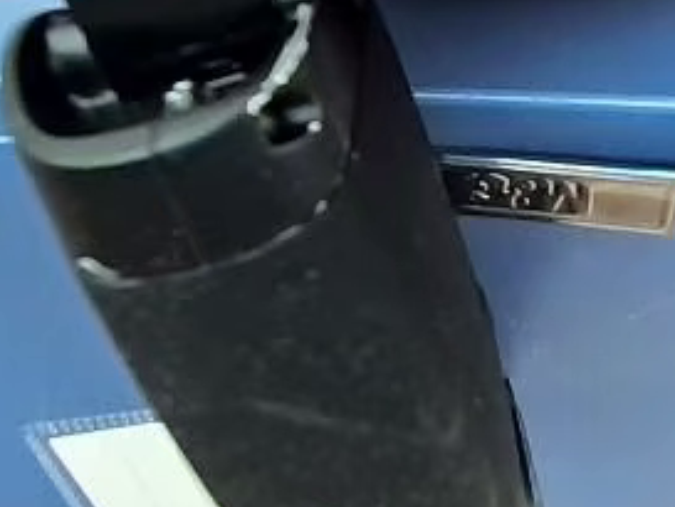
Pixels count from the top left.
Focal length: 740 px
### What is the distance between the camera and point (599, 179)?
7.9 centimeters

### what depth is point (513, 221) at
8.3 centimeters

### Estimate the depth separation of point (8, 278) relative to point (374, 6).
4.1 centimeters

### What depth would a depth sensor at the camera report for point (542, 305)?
9.3 centimeters

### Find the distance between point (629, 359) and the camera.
9.9 centimeters

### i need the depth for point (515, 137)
7.7 centimeters

